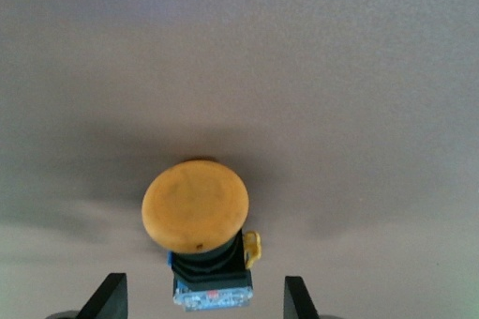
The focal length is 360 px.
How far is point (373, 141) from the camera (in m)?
0.140
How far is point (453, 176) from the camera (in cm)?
15.8
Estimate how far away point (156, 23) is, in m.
0.102
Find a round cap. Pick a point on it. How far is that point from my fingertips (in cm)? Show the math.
Where the fingertips would meet: at (205, 303), depth ≈ 16.4 cm
Round cap: at (194, 205), depth ≈ 12.5 cm
Ahead = object depth − fingertip depth = 12.5 − 16.4 = -3.9 cm
Right of the fingertips ≈ -0.1 cm
Down from the fingertips ≈ -4.9 cm
Straight-line distance = √(ahead² + right² + down²) = √((-3.9)² + (-0.1)² + (-4.9)²) = 6.3 cm
